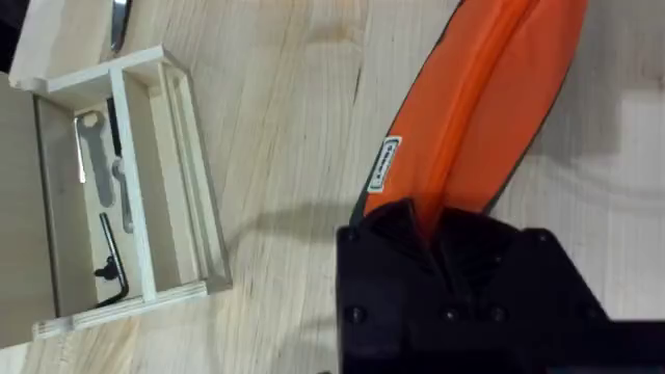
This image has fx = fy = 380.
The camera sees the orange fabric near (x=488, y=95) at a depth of 8.2 inches.
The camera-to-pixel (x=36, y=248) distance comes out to 9.9 inches.
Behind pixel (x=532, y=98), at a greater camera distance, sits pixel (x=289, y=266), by 2.2 inches.
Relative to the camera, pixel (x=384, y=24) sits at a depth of 11.8 inches.
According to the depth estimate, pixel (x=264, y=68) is 12.1 inches from the camera.
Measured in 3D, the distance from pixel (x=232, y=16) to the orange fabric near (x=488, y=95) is 8.8 inches.
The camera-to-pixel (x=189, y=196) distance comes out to 11.2 inches.
